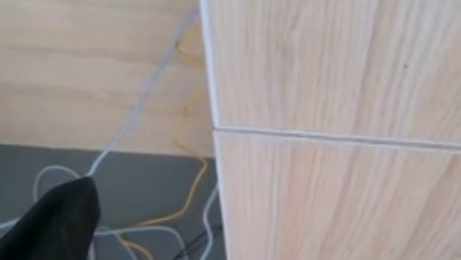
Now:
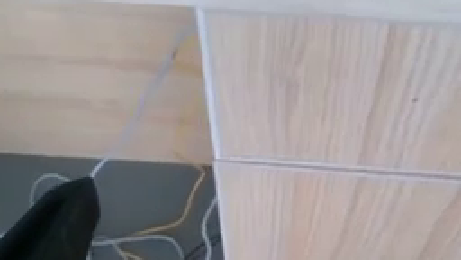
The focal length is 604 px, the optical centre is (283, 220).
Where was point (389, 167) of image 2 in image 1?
[382, 136]
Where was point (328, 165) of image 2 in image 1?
[323, 134]
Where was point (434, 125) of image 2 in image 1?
[425, 92]
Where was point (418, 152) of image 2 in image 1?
[410, 121]
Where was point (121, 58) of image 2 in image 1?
[124, 49]
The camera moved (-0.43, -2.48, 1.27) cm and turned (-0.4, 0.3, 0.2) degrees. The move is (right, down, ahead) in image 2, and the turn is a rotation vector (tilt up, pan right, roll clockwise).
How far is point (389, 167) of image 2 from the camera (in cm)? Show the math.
Same point in image 1: (382, 136)
Lens distortion: small
With the camera's turn undone = (382, 136) rotated by (0.4, -0.3, -0.2) degrees = (379, 131)
Shift in y = 131 - 167 = -36 px
Pixels from centre = 131 - 220 = -89 px
Depth = (focal length * move down - pixels from centre * move ahead) / shift = (604 * (-2.48) - (-89) * 1.27) / (-36) = (-1497.92 - (-113.03)) / (-36) = -1384.89 / (-36) = 38.5 cm
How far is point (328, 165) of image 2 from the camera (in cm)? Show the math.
Same point in image 1: (323, 134)
Lens distortion: small
With the camera's turn undone = (323, 134) rotated by (0.4, -0.3, -0.2) degrees = (320, 130)
Shift in y = 130 - 165 = -35 px
Pixels from centre = 130 - 220 = -90 px
Depth = (focal length * move down - pixels from centre * move ahead) / shift = (604 * (-2.48) - (-90) * 1.27) / (-35) = (-1497.92 - (-114.3)) / (-35) = -1383.62 / (-35) = 39.5 cm
